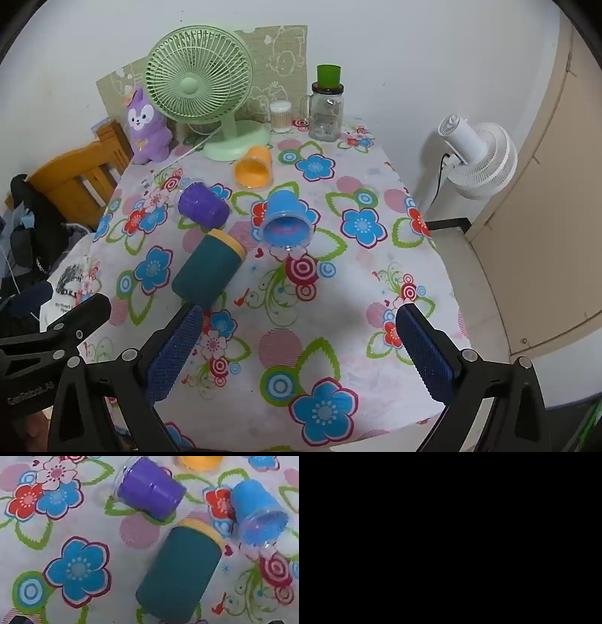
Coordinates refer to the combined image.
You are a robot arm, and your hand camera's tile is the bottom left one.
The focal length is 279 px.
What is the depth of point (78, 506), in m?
0.398
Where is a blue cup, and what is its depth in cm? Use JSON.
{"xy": [259, 511], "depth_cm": 31.3}
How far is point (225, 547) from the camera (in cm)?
36.9
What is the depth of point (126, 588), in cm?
33.3
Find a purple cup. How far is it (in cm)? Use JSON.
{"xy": [150, 491], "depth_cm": 35.0}
